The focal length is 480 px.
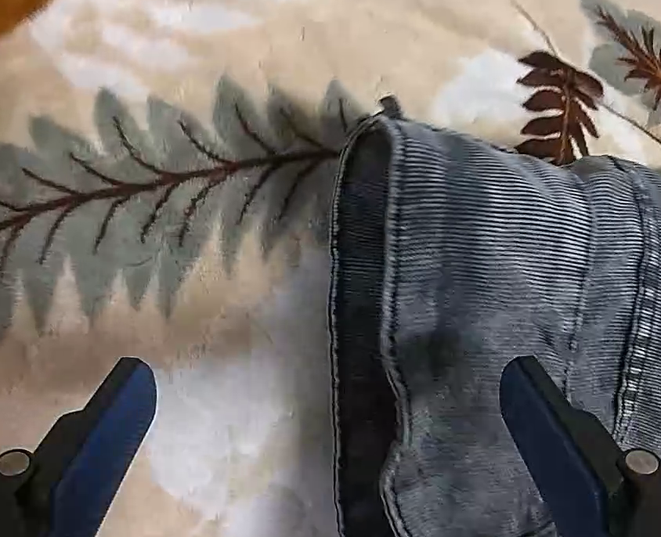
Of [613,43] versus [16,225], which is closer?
[16,225]

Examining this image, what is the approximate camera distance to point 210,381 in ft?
0.442

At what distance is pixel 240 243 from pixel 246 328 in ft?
0.083

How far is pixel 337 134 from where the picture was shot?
0.524 ft

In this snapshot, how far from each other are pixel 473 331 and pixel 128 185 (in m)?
0.106

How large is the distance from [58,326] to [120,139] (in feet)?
0.192

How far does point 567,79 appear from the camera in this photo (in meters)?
0.218

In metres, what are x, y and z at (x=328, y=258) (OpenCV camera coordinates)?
(-0.001, -0.003, 0.153)

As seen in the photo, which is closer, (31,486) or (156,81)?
(31,486)

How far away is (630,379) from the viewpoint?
142 mm

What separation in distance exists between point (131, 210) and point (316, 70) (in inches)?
3.18

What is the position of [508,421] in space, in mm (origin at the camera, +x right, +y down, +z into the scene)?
(42, 37, 105)

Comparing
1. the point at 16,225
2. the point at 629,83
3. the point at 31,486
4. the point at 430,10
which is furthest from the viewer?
the point at 629,83

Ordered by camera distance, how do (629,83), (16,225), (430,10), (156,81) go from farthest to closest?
(629,83), (430,10), (156,81), (16,225)

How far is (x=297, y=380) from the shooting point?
144mm

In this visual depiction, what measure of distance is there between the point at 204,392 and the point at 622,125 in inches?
10.20

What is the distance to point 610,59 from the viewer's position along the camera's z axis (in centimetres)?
24.4

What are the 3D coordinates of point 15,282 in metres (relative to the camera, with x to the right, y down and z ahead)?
(-0.089, 0.006, 0.115)

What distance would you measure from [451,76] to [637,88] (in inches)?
6.72

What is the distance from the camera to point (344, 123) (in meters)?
0.162

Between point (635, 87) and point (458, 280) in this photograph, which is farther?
point (635, 87)

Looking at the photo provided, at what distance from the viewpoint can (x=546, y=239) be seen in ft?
0.411

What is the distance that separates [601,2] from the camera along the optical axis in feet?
0.836
